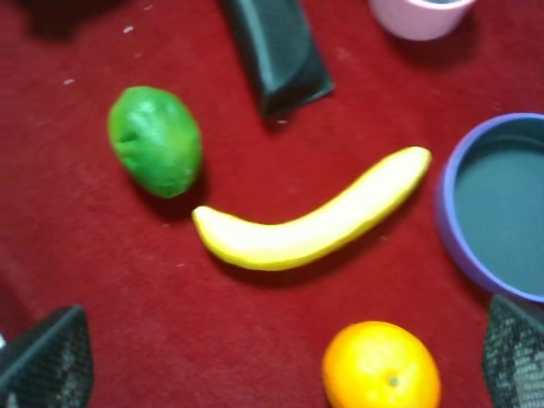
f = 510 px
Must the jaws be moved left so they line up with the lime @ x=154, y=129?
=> Yes
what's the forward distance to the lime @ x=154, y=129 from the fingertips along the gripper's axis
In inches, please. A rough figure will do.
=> 10
